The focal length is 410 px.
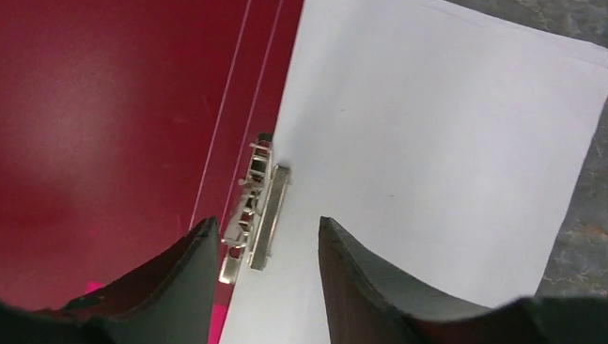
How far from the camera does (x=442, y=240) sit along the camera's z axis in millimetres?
291

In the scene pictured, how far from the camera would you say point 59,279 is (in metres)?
0.237

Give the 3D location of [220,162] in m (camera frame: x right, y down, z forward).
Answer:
(-0.053, -0.006, 0.250)

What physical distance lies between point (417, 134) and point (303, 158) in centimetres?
7.9

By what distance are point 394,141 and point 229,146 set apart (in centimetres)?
10.8

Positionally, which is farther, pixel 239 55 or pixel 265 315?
pixel 265 315

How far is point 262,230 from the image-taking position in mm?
259

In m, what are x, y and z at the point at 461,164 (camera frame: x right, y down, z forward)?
(0.107, -0.005, 0.286)

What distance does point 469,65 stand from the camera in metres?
0.278

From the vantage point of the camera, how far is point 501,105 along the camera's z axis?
0.939ft

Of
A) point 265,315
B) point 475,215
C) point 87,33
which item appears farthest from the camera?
point 475,215

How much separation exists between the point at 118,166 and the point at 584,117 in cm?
31.9

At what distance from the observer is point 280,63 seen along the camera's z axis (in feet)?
0.826

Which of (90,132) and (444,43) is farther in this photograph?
(444,43)

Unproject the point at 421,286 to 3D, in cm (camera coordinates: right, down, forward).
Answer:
(2.5, 2.5, 8.9)

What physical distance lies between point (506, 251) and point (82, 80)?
0.308 metres

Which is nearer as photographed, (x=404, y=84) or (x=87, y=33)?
(x=87, y=33)

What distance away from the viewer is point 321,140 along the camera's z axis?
0.859ft

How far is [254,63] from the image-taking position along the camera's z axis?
24.8cm

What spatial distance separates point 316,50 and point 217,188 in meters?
0.106

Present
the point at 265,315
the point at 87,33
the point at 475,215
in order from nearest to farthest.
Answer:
the point at 87,33
the point at 265,315
the point at 475,215

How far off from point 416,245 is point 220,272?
136mm

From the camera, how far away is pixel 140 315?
0.062m
